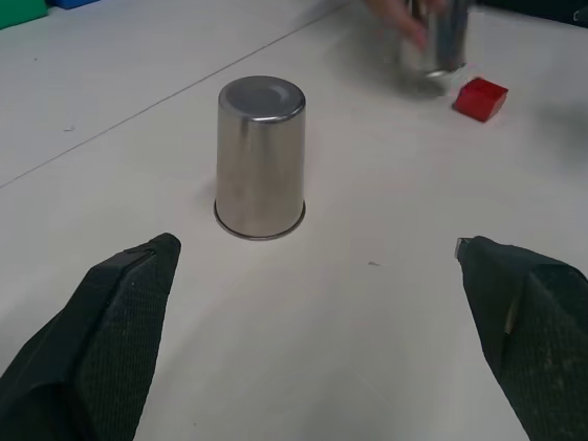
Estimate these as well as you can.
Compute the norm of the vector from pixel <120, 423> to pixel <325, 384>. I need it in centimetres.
13.4 cm
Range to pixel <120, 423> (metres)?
0.068 m
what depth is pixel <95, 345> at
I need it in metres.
0.061 m
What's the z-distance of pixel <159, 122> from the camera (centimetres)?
32.9 cm
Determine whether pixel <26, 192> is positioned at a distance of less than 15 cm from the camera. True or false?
false
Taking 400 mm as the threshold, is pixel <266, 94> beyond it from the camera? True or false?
false
